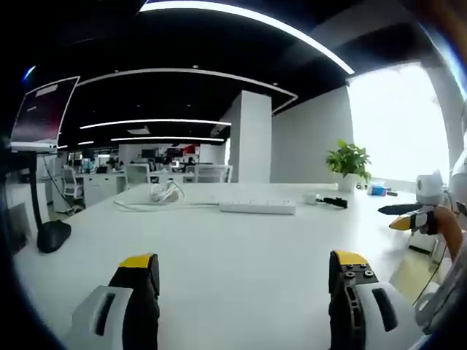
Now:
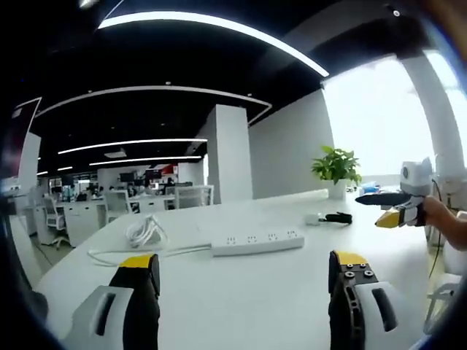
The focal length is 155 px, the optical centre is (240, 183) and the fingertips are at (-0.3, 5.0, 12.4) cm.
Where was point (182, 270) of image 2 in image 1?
[193, 219]
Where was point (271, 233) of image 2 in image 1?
[269, 200]
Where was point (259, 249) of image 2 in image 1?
[258, 210]
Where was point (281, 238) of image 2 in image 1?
[277, 204]
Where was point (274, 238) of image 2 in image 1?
[271, 203]
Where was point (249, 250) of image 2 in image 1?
[249, 209]
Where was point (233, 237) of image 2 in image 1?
[238, 198]
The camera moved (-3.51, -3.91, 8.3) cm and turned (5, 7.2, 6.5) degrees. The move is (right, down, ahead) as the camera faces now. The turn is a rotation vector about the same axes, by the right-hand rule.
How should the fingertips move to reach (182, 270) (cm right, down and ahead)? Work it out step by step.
In image 1: (193, 219)
Lens distortion: too large to triangulate
Depth by eye: about 23.4 cm
Right of the camera: about -10.6 cm
Down from the camera: about 15.6 cm
Offset = (right, down, depth) - fingertips = (-10.6, 15.6, 23.4) - (-0.3, 5.0, 12.4) = (-10.3, 10.6, 11.0) cm
Between the fingers? no
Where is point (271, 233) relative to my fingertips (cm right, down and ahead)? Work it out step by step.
In image 1: (269, 200)
Lens distortion: too large to triangulate
Depth by eye: about 33.2 cm
Right of the camera: about 6.9 cm
Down from the camera: about 11.2 cm
Offset = (right, down, depth) - fingertips = (6.9, 11.2, 33.2) - (-0.3, 5.0, 12.4) = (7.2, 6.2, 20.8) cm
Between the fingers? no
